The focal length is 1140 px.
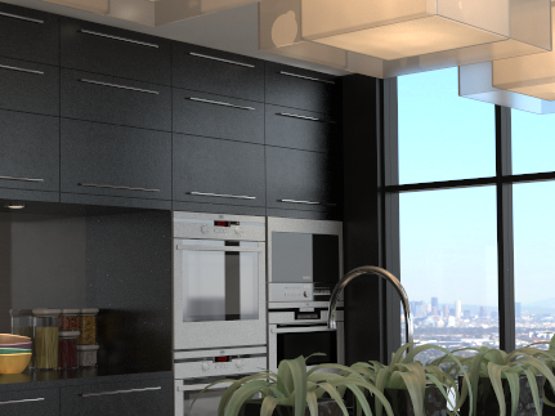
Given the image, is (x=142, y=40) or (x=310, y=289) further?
(x=310, y=289)

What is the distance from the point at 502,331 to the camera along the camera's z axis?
6.18 metres

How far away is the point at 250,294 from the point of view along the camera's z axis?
6199 mm

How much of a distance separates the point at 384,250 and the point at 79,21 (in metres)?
2.34

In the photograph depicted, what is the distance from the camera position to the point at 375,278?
670 cm

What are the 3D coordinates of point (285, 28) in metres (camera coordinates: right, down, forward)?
(0.02, -0.45, 2.88)

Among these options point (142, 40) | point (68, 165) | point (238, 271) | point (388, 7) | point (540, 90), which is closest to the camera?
point (388, 7)

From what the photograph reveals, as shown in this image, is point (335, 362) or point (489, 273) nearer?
point (489, 273)

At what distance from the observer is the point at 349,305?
681 cm

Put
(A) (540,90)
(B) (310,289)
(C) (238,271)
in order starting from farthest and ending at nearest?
(B) (310,289) > (C) (238,271) > (A) (540,90)

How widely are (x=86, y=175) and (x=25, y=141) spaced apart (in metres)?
0.38

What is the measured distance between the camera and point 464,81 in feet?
12.0

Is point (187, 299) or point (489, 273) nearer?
point (187, 299)

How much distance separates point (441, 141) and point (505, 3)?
3.77 meters

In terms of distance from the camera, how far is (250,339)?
20.3 feet

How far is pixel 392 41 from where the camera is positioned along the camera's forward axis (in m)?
2.99

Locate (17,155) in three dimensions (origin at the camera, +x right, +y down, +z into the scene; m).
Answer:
(-1.17, -0.24, 5.09)

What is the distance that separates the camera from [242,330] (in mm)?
6137

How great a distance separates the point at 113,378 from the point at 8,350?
0.57 meters

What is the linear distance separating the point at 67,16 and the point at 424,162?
2319 mm

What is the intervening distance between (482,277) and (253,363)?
4.48 ft

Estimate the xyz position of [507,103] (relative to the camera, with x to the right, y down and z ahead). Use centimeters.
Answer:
(78, -35, 388)

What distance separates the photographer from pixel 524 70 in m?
3.50
